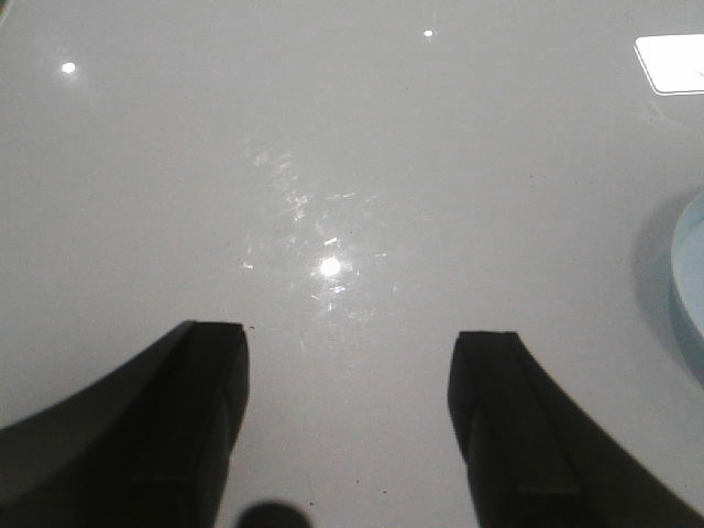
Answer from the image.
### How far does the spot at (7, 418) lie from the point of view of this shot? Use cm. Return JSON.
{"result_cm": 33.4}

### depth from camera for the spot at (65, 452)
Use cm. Return JSON.
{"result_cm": 7.1}

### The spot at (110, 227): more than 90 cm from the lens or not? Return JSON.
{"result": false}

### Need depth of the spot at (66, 312) from the camera. Use cm. Return JSON.
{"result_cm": 37.3}

### Measured from the camera, is the spot at (30, 135) farther than the spot at (644, 377)? Return JSON.
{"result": true}

### What depth does the camera see the spot at (371, 307) at? Use cm. Return JSON.
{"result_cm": 36.3}

